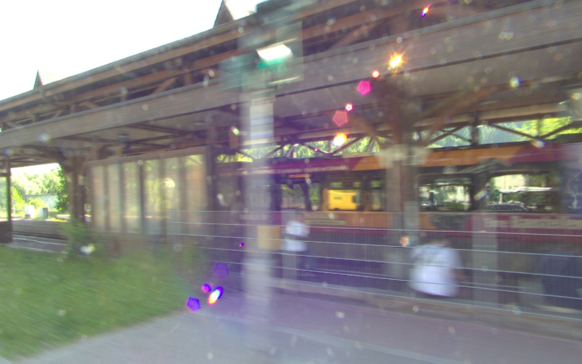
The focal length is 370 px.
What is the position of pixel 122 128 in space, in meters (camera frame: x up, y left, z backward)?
(1.13, 3.71, -8.15)

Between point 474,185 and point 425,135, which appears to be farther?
point 474,185

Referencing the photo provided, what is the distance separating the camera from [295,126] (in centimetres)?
858

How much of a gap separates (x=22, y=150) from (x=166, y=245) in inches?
313

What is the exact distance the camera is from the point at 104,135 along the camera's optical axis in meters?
8.93

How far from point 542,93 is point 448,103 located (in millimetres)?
1353

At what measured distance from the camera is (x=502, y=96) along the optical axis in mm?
6265

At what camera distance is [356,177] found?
14905 millimetres

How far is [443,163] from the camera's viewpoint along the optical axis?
13.3 metres

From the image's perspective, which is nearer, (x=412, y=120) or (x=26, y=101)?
(x=412, y=120)

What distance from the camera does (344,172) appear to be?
49.4 ft

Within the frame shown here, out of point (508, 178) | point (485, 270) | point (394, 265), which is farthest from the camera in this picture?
point (508, 178)

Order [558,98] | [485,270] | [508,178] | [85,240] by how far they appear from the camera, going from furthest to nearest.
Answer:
1. [508,178]
2. [485,270]
3. [85,240]
4. [558,98]

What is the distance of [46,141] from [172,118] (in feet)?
16.9

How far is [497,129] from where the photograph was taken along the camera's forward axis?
1763 cm

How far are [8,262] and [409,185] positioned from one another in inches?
310

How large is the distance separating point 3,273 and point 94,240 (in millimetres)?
1496

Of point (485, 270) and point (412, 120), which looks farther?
point (485, 270)

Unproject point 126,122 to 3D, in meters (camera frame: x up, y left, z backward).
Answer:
(1.12, 3.20, -7.21)

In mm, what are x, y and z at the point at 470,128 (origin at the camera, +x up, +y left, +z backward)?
(2284, -7944, -17076)

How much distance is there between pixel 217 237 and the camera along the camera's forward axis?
671cm

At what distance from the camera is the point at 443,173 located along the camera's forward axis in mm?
13261

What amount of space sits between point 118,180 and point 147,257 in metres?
3.02
